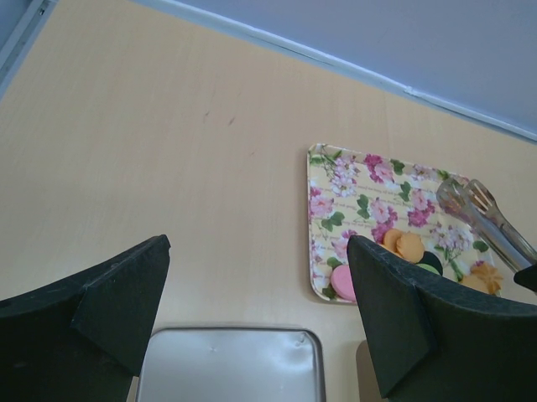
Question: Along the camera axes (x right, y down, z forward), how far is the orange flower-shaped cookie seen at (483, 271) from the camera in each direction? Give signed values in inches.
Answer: (11.9, 3.7, 18.1)

